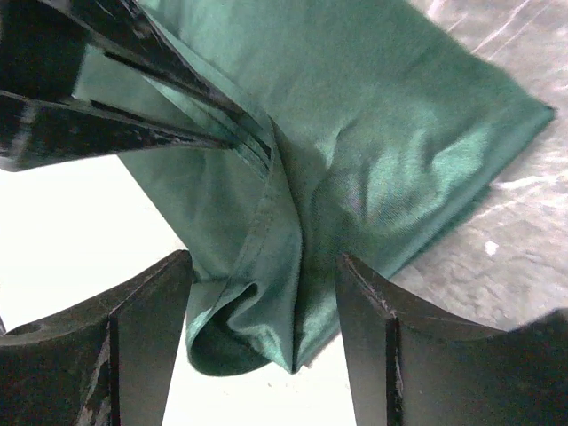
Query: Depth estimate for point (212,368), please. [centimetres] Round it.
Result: 18 centimeters
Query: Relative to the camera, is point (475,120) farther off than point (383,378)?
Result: Yes
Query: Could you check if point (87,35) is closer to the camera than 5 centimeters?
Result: No
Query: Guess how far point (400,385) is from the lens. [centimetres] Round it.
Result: 7 centimeters
